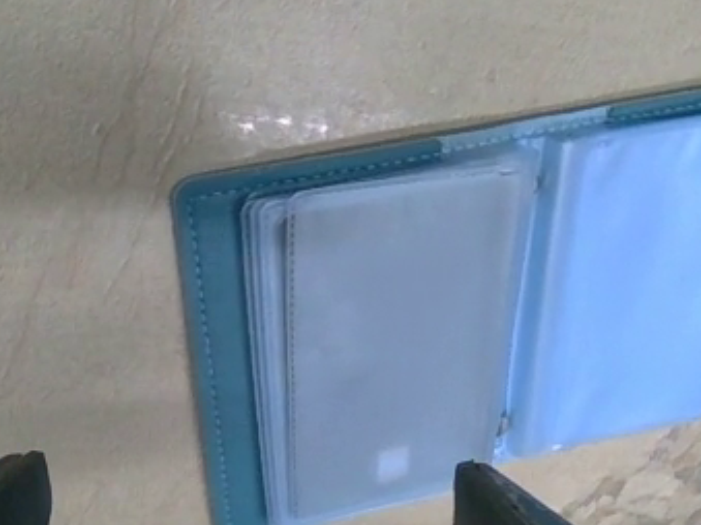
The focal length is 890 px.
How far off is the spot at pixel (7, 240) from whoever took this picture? 17 cm
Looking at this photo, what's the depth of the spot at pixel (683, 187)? 22 cm
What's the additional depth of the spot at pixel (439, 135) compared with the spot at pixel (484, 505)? 7 cm
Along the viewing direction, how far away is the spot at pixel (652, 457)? 29 cm
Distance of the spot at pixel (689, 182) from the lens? 22 cm
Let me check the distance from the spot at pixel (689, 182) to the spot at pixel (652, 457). 11 cm
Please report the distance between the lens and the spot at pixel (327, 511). 22 cm
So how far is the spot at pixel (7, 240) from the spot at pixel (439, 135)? 9 cm
